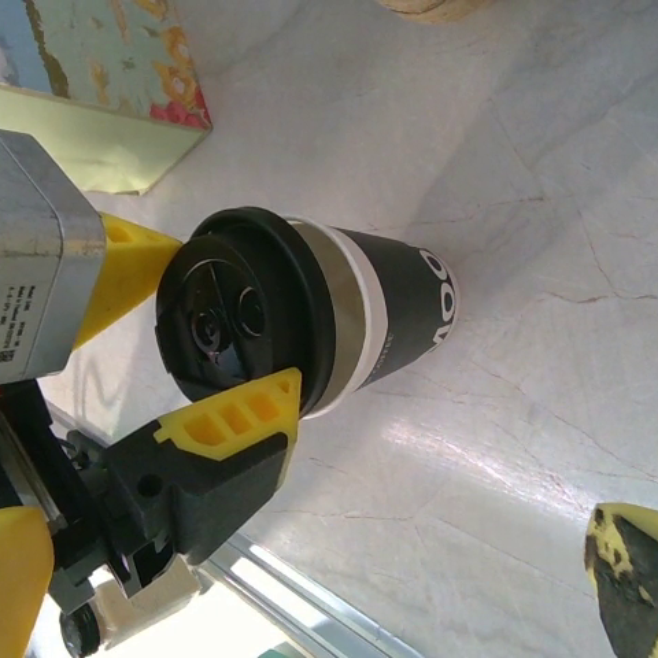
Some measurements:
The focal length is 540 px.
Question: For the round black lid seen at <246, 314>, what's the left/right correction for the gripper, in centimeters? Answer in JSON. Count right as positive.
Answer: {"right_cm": -2.5}

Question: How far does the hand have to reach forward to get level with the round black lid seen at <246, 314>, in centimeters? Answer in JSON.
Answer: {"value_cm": 11.5}

